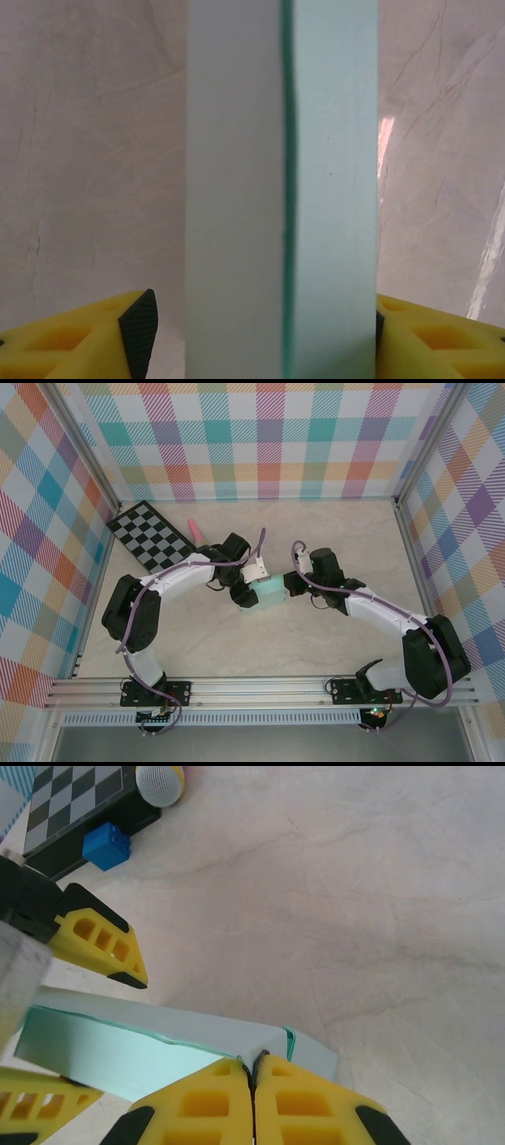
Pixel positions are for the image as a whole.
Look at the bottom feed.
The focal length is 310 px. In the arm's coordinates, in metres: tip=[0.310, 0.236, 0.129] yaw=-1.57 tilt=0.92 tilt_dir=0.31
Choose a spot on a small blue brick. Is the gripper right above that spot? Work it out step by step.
Small blue brick: pixel (106, 845)
Going straight down, the gripper lands at: (325, 1081)
Offset right in the picture ≈ -0.206 m
Offset up in the picture ≈ 0.242 m
Picture right, in the arm's axes = (cos(yaw), sin(yaw)) = (cos(-1.57), sin(-1.57)) = (0.001, -1.000)
Picture up, in the arm's axes = (-sin(yaw), cos(yaw)) = (1.000, 0.001)
Move = offset right * picture right + offset up * picture up = -0.206 * (0.001, -1.000) + 0.242 * (1.000, 0.001) = (0.242, 0.206) m
New position = tip + move = (0.310, 0.236) + (0.242, 0.206) = (0.552, 0.442) m
Distance to move = sqrt(0.242^2 + 0.206^2) = 0.318 m
Lined up (within 0.02 m)? 0.318 >= 0.02, so no
